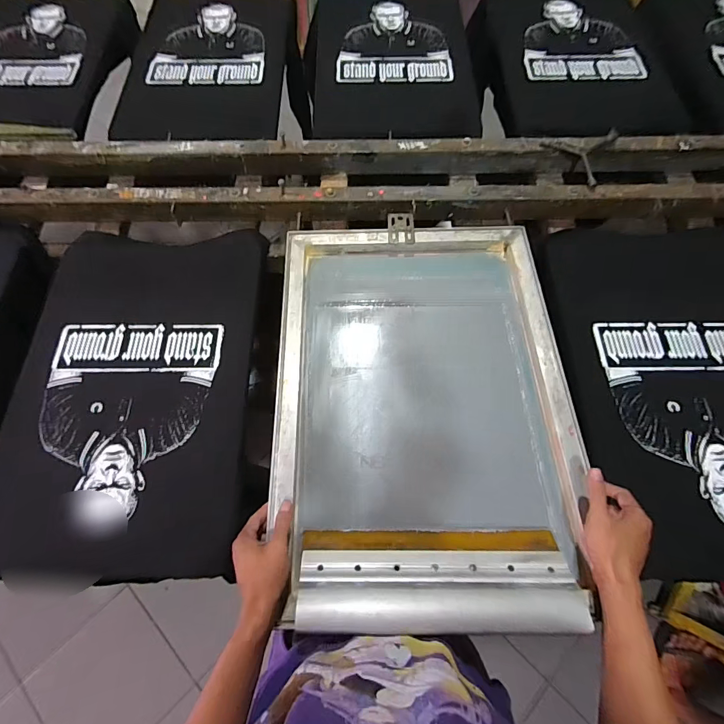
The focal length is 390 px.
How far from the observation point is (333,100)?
99.6cm

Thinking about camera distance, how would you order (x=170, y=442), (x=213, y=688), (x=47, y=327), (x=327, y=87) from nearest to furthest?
(x=213, y=688) < (x=170, y=442) < (x=47, y=327) < (x=327, y=87)

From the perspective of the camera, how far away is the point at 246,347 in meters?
0.706

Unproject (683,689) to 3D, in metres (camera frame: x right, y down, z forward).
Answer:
(0.875, 0.896, 1.080)

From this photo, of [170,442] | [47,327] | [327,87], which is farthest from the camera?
[327,87]

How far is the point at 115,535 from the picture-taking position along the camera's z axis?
57.1cm

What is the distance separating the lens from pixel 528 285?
73.6 centimetres

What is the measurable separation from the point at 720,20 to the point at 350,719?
1736 millimetres

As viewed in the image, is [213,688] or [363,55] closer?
[213,688]

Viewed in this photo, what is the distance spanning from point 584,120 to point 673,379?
2.541ft

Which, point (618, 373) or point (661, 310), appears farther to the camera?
point (661, 310)

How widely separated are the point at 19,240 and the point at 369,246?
2.407 feet

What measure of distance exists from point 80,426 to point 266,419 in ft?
1.004

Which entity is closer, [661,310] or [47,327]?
[47,327]

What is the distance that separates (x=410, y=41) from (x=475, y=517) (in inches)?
46.87

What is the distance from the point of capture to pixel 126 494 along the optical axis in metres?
0.596

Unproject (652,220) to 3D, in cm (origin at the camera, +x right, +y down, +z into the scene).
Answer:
(61.3, -29.7, 86.1)

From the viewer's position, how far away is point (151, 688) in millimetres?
1183

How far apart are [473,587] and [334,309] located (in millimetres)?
494

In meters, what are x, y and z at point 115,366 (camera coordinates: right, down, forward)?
(-0.439, 0.008, 0.687)

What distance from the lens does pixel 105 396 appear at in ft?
2.161

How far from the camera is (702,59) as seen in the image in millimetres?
1058

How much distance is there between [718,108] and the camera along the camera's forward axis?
986 mm
